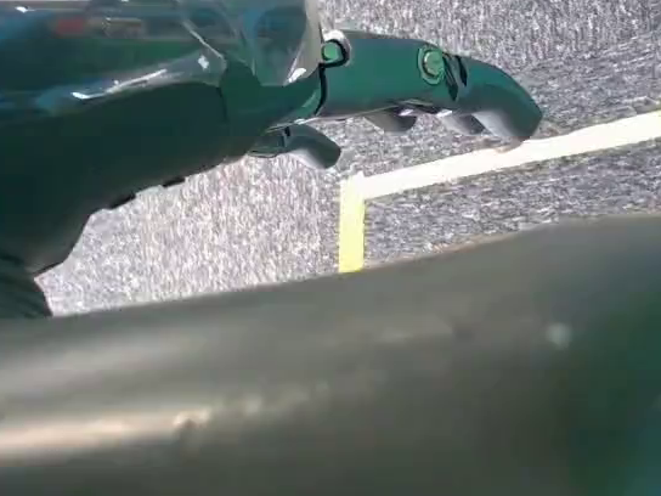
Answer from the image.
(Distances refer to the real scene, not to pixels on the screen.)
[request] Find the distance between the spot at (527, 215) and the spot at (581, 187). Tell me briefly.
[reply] Estimated: 6.3 cm.
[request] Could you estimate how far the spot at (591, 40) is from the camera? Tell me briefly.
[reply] 52.7 cm.
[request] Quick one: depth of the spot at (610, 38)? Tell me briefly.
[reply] The spot at (610, 38) sits about 51.5 cm away.
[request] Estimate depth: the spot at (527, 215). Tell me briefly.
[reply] Roughly 54.9 cm from the viewpoint.
